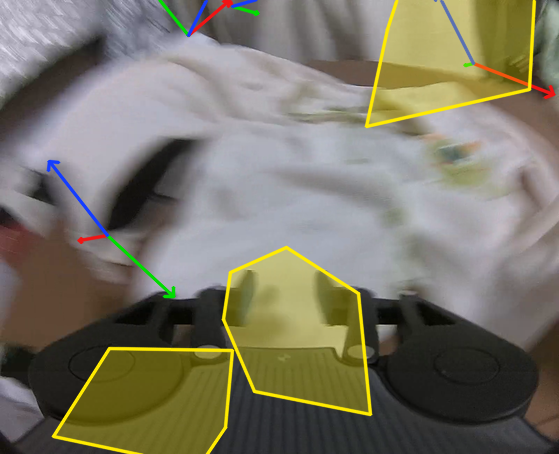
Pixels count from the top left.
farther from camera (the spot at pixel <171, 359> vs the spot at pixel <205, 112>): the spot at pixel <205, 112>
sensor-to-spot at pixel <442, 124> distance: 14.3 inches
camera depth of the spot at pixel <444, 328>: 2.6 inches
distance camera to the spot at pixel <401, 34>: 23.0 inches
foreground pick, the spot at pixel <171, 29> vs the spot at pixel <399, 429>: the spot at pixel <399, 429>
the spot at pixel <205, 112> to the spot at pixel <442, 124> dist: 15.7 inches
